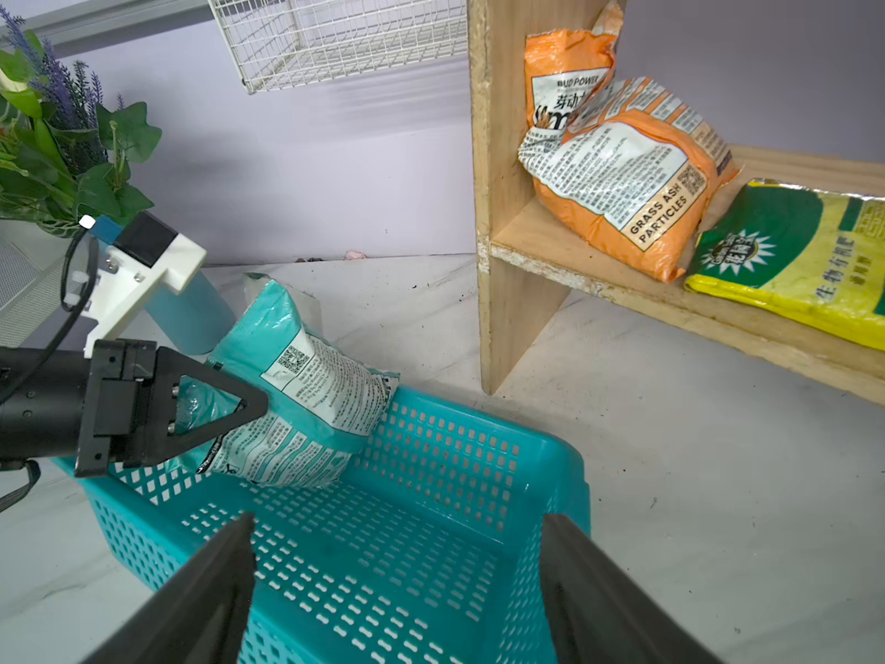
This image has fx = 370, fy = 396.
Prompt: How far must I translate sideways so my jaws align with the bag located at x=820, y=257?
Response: right by 22.3 centimetres

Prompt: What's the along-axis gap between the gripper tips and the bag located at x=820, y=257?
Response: approximately 12.9 centimetres

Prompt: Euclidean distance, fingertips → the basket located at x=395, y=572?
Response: approximately 22.2 centimetres

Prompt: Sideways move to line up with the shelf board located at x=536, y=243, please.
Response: right by 10.7 centimetres

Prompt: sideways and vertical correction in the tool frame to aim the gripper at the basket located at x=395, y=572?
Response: right by 0.2 centimetres and down by 19.3 centimetres

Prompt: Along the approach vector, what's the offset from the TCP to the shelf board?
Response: approximately 21.6 centimetres

